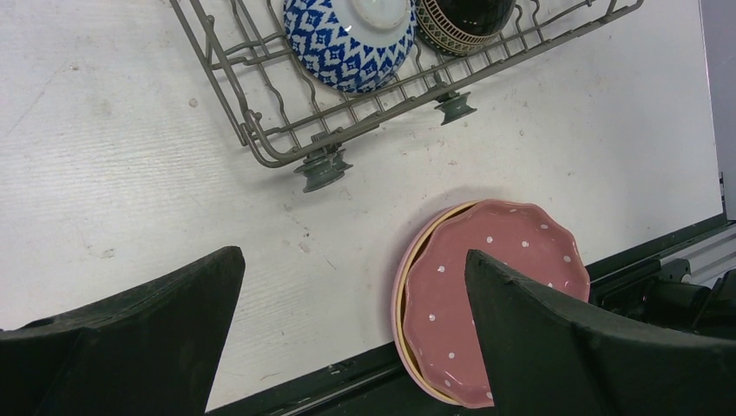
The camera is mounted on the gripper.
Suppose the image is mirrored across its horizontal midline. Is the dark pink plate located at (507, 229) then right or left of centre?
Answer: right
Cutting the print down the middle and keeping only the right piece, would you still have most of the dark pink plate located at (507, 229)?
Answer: yes
